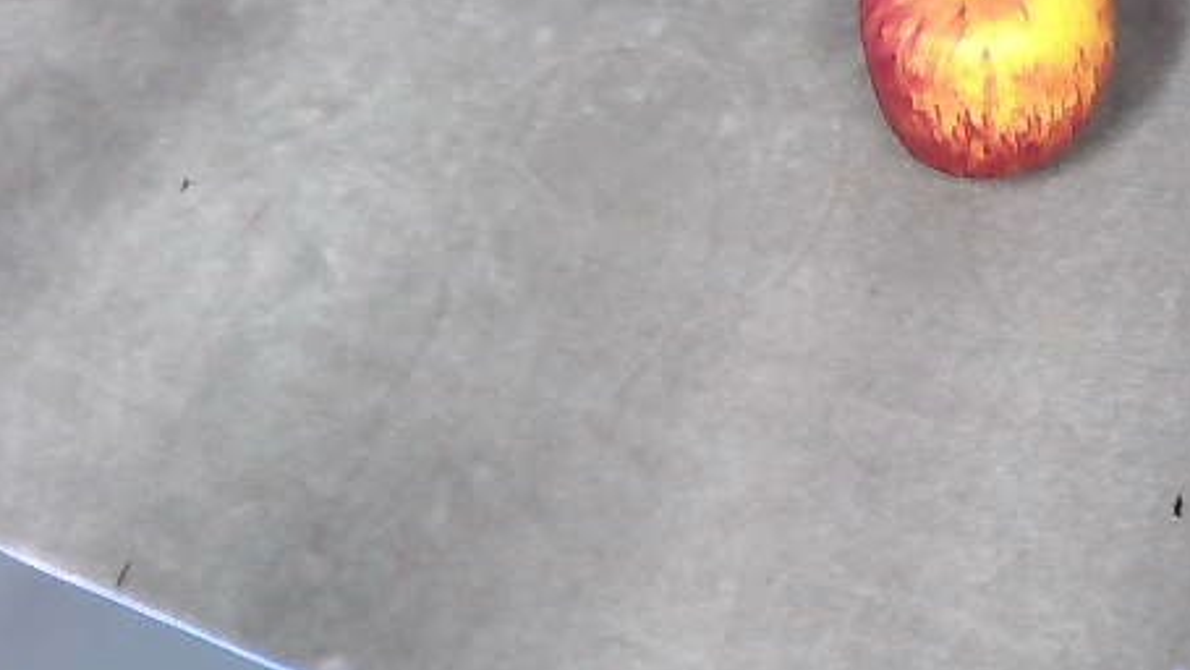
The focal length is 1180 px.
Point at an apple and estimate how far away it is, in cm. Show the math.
Position in the image: (987, 22)
Edges: (861, 46), (1115, 10)
Span in the image = √((1115 − 861)² + (46 − 10)²) = 257 px
Actual span ≈ 6.7 cm
Depth = focal length × actual span / span in the image = 1180 × 6.7 / 257 = 30.8 cm
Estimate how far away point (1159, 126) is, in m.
0.351
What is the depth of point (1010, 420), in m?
0.336
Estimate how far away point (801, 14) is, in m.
0.403
